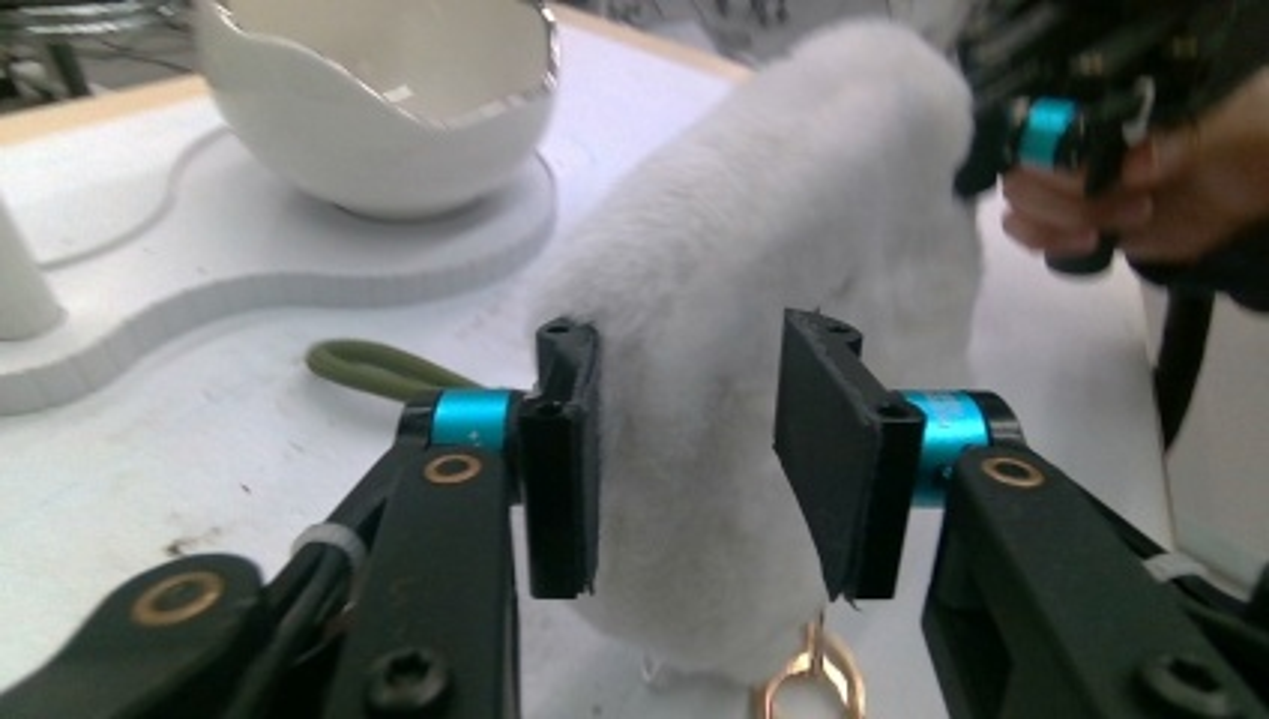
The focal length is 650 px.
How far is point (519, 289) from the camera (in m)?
0.279
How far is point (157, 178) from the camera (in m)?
0.283
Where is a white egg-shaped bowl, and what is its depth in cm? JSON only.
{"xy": [381, 70], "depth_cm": 30.6}
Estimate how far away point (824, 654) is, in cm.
17.8
